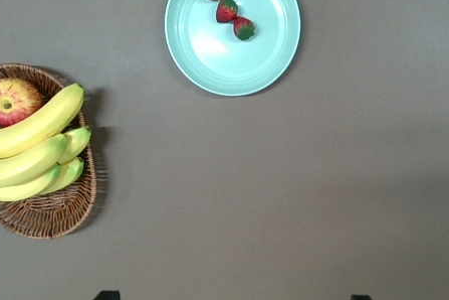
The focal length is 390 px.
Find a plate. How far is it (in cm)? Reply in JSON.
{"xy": [229, 66], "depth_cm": 59.7}
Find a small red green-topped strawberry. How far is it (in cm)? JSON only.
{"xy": [242, 26], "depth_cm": 55.5}
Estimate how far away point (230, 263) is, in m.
0.674
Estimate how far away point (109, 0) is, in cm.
58.7
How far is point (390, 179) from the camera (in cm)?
63.4
